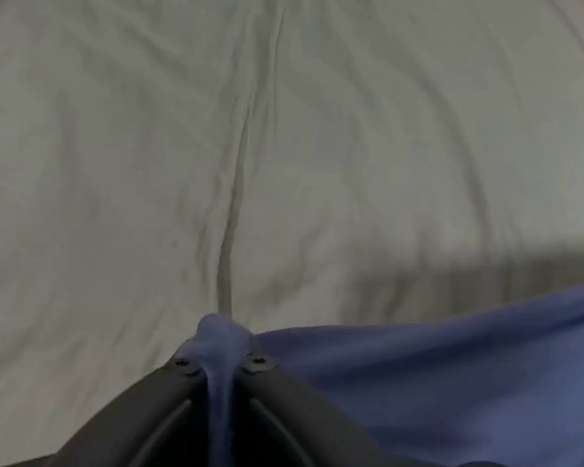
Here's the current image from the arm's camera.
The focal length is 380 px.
[request] depth from camera for the spot at pixel <297, 34>
[reply] 0.350 m.
[request] Which is nearest the camera out of the spot at pixel <9, 296> and the spot at pixel <8, 188>?
[reply] The spot at pixel <9, 296>.
[request] What is the direct line distance between the spot at pixel <8, 188> and the spot at pixel <342, 126>?
[reply] 0.275 m.
[request] What is the depth value of the spot at pixel <481, 186>?
[reply] 0.288 m.
[request] How far from the camera would you say the spot at pixel <215, 230> is?
[reply] 0.244 m.
[request] Give me the depth of the spot at pixel <342, 126>.
[reply] 0.297 m.
[request] How far back from the lens is the spot at pixel <89, 35>?
[reply] 0.327 m.
